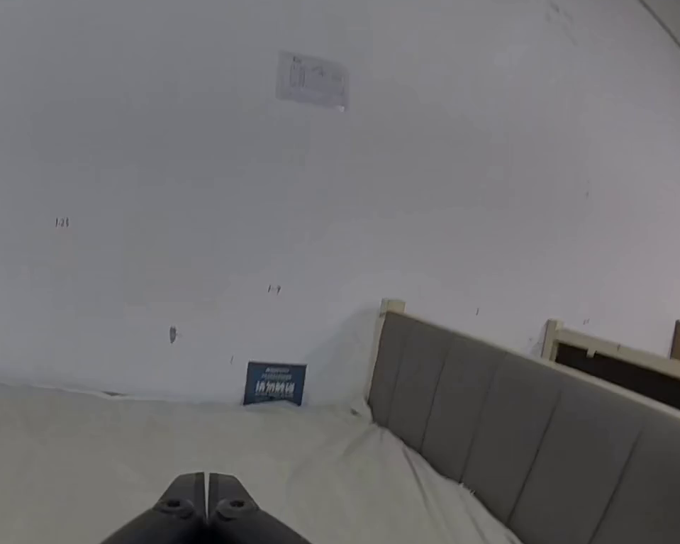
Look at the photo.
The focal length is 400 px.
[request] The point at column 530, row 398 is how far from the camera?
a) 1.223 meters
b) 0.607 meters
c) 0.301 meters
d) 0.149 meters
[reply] b
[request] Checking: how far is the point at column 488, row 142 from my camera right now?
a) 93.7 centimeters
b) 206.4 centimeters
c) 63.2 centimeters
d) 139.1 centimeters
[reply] d
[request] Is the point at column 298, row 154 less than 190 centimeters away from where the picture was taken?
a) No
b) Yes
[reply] b
